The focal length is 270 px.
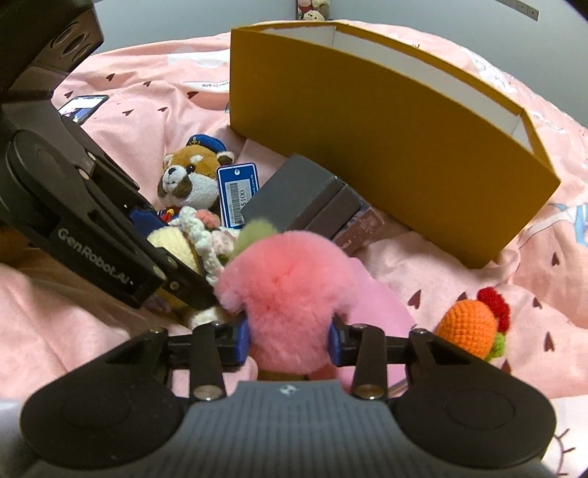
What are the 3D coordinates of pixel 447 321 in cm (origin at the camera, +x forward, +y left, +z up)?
(14.3, -9.6, -4.5)

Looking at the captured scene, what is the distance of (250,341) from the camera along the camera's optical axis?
4.69 inches

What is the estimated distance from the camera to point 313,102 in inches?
7.82

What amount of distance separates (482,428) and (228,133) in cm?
30.2

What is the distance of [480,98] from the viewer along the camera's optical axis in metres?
0.252

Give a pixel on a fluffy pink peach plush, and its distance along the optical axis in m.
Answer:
[287,291], 0.119 m

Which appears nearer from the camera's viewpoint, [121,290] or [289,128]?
[121,290]

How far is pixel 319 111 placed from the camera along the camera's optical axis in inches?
7.94

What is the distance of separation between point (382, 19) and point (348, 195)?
224.7cm

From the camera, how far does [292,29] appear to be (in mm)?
246

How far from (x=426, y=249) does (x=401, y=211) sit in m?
0.039

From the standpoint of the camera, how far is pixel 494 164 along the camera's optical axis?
0.459ft

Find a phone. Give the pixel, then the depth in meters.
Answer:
(83, 107), 0.239 meters

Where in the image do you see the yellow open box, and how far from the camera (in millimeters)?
(404, 147), 178 millimeters

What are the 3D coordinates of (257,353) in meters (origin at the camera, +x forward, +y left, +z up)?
(0.120, 0.015, -0.049)

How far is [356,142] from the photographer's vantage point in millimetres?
202

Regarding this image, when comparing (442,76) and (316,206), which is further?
(442,76)

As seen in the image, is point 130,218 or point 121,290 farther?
point 130,218

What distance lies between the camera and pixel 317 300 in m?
0.117

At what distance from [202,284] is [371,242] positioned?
14.0cm
